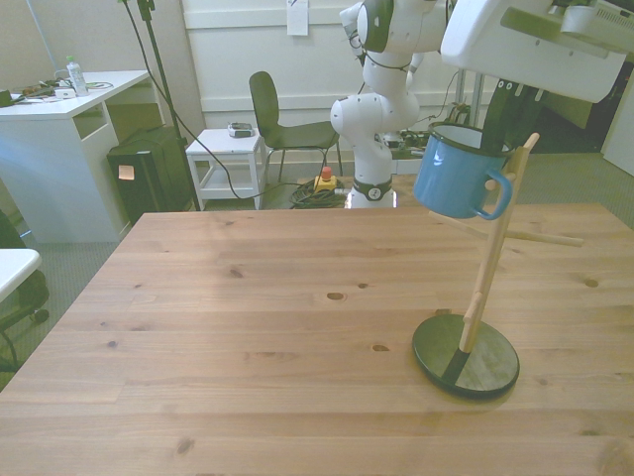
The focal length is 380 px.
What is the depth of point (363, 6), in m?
0.735
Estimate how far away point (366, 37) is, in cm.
74.3
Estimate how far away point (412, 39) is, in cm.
74.1
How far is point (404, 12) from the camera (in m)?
0.710
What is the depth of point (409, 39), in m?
0.740
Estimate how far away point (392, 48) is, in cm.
75.9
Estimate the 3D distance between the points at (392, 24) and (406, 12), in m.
0.031
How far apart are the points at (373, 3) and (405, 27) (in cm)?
7.3
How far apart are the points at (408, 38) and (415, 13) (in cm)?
4.2
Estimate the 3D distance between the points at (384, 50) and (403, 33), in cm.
4.7
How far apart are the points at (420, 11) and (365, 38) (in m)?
0.109
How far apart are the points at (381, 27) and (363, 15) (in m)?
0.046
